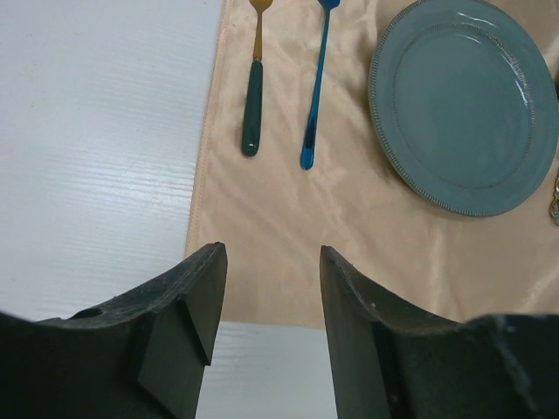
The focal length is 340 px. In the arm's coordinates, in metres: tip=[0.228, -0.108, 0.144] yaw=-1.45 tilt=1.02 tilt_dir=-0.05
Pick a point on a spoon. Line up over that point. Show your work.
Spoon: pixel (307, 154)
Spot straight below the gripper: (235, 249)
Error right in the picture ≈ 0.059 m
Error up in the picture ≈ 0.082 m
Picture right, in the arm's axes = (cos(yaw), sin(yaw)) = (cos(-1.45), sin(-1.45)) = (0.121, -0.993)
Picture up, in the arm's axes = (-sin(yaw), cos(yaw)) = (0.993, 0.121)
Move = error right × picture right + error up × picture up = 0.059 × (0.121, -0.993) + 0.082 × (0.993, 0.121) = (0.089, -0.049) m
Target = tip + move = (0.228, -0.108) + (0.089, -0.049) = (0.317, -0.157) m
Distance to move = √(0.089² + (-0.049)²) = 0.102 m
Lined up already (within 0.02 m)? 0.102 ≥ 0.02, so no
